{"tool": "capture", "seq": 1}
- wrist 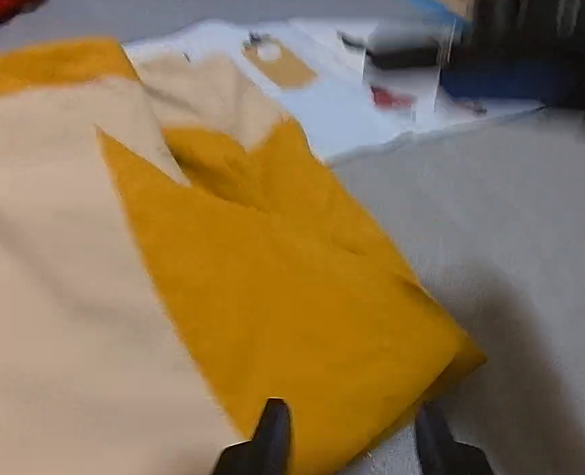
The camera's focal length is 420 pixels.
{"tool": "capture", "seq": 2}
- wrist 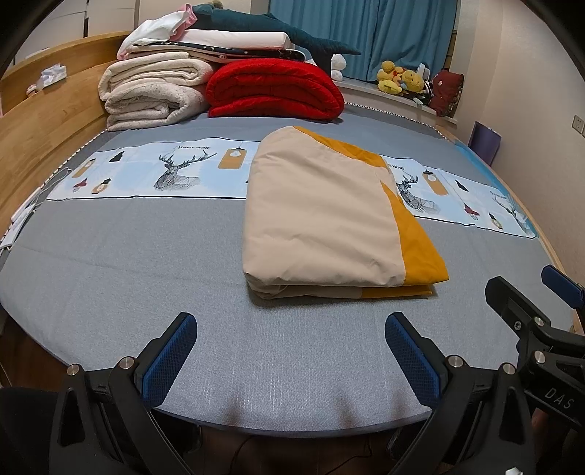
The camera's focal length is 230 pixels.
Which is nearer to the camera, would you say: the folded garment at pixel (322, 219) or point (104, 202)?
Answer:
the folded garment at pixel (322, 219)
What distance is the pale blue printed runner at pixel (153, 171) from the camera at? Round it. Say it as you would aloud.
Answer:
fifty centimetres
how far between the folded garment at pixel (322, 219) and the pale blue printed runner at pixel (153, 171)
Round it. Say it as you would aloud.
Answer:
forty-nine centimetres
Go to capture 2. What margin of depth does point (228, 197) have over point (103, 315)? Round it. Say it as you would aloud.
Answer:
twenty centimetres
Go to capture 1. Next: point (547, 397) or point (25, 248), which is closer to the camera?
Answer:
point (25, 248)
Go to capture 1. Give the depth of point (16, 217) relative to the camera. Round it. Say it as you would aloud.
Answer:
eighteen centimetres
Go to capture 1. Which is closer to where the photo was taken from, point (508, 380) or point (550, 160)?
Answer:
point (508, 380)
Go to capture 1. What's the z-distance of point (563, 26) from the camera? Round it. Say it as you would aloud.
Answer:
nine centimetres
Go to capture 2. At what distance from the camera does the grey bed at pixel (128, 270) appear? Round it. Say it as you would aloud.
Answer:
thirty centimetres
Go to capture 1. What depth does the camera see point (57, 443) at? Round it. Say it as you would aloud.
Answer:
thirteen centimetres
